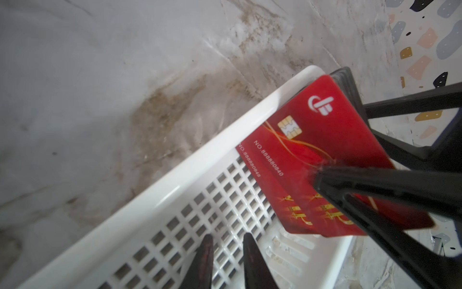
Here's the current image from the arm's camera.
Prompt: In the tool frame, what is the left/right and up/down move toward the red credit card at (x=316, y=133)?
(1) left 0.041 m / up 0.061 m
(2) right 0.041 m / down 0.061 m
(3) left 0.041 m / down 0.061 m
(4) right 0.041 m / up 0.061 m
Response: 4

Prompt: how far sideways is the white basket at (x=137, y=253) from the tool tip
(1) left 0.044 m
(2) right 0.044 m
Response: 1

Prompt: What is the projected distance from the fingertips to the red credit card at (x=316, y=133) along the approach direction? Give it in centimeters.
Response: 0.9 cm

